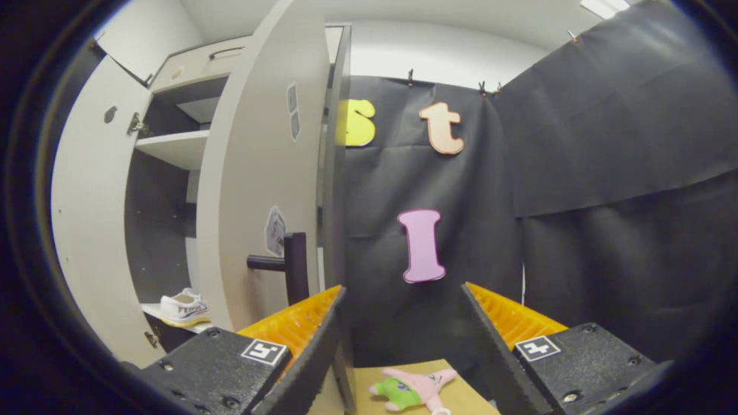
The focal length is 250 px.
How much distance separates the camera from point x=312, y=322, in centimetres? Estimated at 10.7 centimetres.
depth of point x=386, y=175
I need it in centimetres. Depth: 95.2 centimetres.
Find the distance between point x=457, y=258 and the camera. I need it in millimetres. Its depth is about 881 millimetres.
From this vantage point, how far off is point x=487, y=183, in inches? About 35.7 inches from the camera.
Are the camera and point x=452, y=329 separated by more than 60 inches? No
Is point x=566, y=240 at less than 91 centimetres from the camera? Yes
